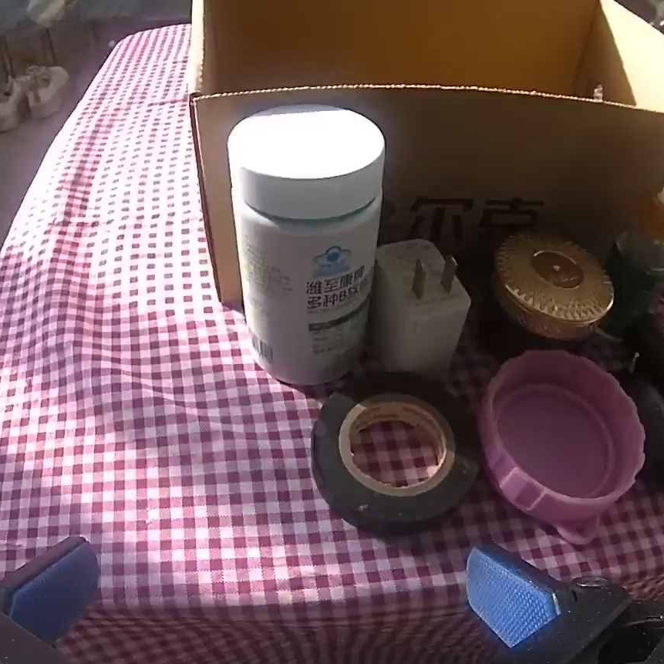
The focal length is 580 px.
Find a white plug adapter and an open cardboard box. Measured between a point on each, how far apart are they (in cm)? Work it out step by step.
White plug adapter: at (423, 311), depth ≈ 20.4 cm
Open cardboard box: at (574, 164), depth ≈ 21.0 cm
Offset across the image ≈ 10.1 cm
Depth offset = 21.0 - 20.4 = 0.6 cm
Total distance = sqrt(offset across the image^2 + depth offset^2) = sqrt(10.1^2 + 0.6^2) = 10.1 cm
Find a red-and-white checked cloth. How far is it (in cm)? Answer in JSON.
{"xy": [142, 380], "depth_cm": 24.4}
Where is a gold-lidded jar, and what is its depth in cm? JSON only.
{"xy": [551, 288], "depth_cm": 21.3}
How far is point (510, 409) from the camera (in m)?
0.224
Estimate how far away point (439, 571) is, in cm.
19.5
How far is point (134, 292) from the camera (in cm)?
27.5
